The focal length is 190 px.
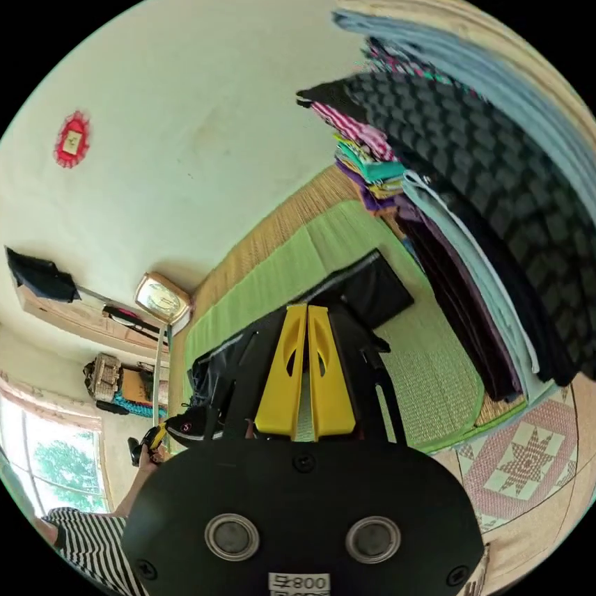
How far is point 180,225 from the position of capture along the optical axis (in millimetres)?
684

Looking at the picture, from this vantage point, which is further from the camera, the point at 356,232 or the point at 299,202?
the point at 299,202

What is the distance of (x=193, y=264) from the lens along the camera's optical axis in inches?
33.79

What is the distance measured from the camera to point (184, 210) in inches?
25.26

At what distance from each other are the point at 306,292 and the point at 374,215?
246 mm

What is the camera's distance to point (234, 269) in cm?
76.6

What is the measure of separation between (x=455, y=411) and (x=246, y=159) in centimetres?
83.3

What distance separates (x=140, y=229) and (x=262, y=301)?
0.615 m

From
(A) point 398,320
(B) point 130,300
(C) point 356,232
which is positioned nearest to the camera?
(A) point 398,320

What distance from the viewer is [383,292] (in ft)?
1.157

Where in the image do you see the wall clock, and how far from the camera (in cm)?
[163, 300], 92.2 cm

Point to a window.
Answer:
(52,459)

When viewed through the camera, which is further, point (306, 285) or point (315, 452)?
point (306, 285)

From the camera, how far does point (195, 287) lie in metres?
0.970

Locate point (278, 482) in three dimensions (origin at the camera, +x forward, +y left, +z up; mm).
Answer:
(37, 6, -47)

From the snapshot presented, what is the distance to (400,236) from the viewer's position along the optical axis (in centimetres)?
37.2

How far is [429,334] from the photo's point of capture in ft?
0.895

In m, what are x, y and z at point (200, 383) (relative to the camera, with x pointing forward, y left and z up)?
(0.638, 0.372, -0.316)

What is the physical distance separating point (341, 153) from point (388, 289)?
1.373 ft
